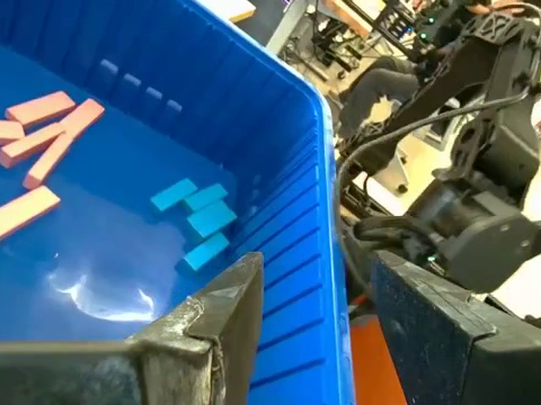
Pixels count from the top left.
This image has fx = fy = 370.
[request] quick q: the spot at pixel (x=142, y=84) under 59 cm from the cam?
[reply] yes
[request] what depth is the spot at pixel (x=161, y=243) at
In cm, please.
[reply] roughly 35.5 cm
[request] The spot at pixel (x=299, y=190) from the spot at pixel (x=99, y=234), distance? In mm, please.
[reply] roughly 180 mm
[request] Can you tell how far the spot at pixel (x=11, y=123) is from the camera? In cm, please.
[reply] roughly 32.2 cm
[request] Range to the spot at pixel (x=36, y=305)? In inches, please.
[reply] roughly 10.5 in
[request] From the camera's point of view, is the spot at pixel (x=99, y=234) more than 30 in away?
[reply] no
